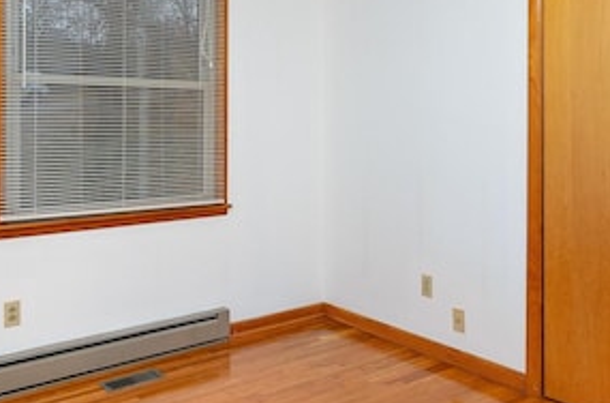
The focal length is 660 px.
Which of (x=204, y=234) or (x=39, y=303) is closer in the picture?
(x=39, y=303)

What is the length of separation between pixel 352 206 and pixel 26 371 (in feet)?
6.60

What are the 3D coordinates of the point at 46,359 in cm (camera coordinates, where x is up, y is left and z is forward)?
(-72, 121, 314)

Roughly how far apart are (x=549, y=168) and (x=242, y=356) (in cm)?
185

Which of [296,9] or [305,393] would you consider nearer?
[305,393]

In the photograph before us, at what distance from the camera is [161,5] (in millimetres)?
3393

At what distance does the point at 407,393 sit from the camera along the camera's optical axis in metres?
3.23

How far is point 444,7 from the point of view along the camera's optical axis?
3405 mm

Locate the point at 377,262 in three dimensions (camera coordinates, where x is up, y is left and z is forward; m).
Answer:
(-0.34, -0.42, 3.97)

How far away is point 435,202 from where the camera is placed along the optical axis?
11.8 ft

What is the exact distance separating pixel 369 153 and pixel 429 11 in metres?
0.91

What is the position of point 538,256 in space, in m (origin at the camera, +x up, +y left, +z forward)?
(-0.23, -1.06, 3.13)

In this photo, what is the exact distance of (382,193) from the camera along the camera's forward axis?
153 inches

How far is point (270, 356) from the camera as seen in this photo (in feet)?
12.1

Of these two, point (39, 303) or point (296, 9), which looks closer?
point (39, 303)

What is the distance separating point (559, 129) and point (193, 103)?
188cm

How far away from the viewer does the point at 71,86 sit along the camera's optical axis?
3.12 meters

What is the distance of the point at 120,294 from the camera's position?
3.45 m

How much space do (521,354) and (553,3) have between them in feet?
5.38

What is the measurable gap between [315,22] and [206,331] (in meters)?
1.99

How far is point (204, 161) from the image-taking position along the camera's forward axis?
12.2ft
